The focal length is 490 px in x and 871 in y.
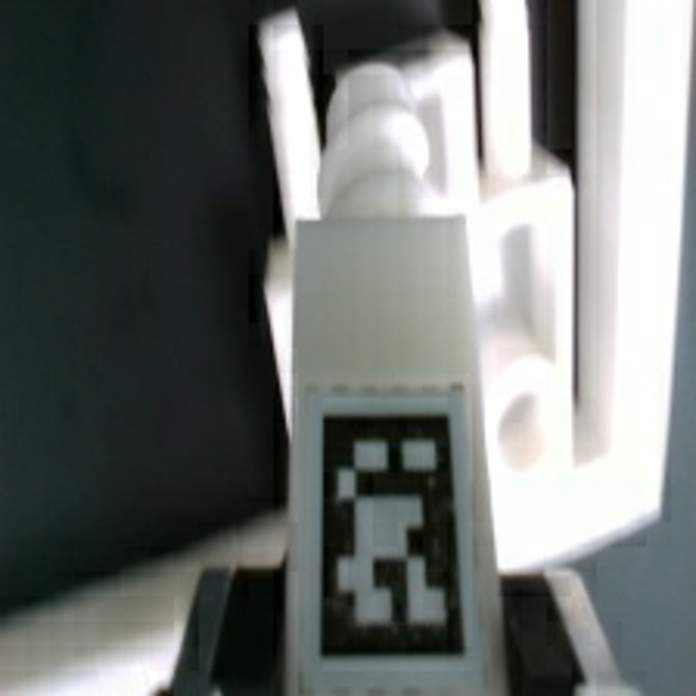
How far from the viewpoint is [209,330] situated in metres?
0.193

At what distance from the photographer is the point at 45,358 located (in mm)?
189

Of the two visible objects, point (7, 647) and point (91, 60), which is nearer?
point (91, 60)

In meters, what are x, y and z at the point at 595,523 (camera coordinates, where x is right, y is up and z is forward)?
(0.097, -0.041, 0.198)

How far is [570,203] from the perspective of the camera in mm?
168

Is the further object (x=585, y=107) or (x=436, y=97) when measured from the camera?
(x=585, y=107)

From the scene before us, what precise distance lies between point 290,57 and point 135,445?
0.369ft

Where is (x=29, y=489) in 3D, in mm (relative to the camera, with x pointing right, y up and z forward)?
(-132, -34, 202)

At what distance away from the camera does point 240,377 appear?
19.9 centimetres

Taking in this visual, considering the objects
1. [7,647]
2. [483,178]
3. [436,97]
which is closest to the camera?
[436,97]

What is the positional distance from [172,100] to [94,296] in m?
0.053

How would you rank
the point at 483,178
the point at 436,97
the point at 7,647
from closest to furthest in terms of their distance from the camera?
the point at 436,97
the point at 483,178
the point at 7,647

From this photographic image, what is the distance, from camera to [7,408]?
0.633 feet

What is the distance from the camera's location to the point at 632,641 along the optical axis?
26.9 centimetres

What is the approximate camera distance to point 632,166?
0.525 feet

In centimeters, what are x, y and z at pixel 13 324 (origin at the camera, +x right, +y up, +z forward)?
(-12.7, 0.4, 18.5)

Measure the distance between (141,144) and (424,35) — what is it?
0.101m

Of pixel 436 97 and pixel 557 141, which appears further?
pixel 557 141

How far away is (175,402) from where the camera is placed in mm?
199

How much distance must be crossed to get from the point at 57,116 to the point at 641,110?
192mm

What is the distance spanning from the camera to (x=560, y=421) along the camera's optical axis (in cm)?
18.5

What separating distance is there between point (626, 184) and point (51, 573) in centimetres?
24.0
